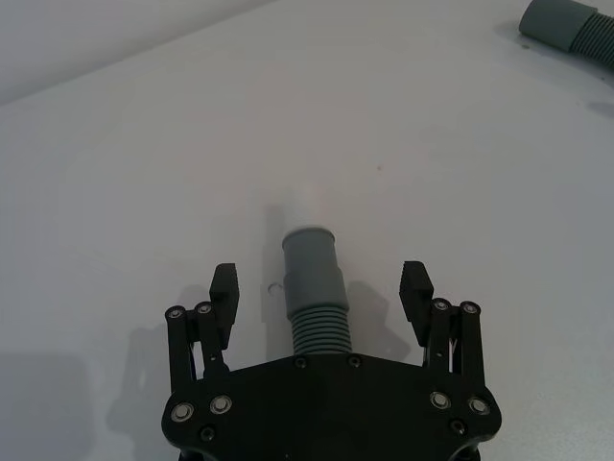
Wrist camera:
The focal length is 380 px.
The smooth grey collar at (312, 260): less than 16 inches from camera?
Yes
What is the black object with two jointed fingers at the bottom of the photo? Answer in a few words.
A robot gripper
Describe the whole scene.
A black two-fingered gripper reaches in from the bottom edge over a plain, pale surface. Between its open fingers is a grey-green tube-like piece with a smooth end and a ribbed section. A similar piece is partly visible in the top right corner.
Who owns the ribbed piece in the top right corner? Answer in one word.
Unknown
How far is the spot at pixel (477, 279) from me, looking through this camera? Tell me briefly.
Maybe 7.3 inches.
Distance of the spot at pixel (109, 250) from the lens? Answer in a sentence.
I'd estimate 8.4 inches.
